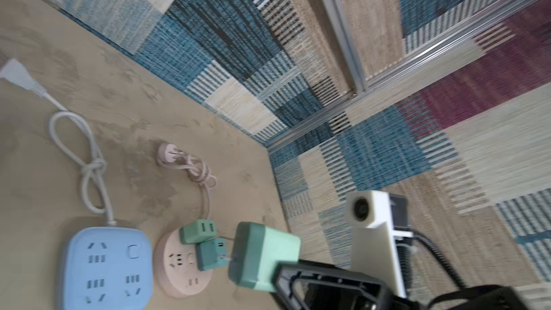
After a top-bottom mirror of this image, would the pink round power strip sit in the right or left half? left
In image coordinates where y increases downward, which object has the bigger y value: the pink round power strip or the teal plug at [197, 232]? the pink round power strip
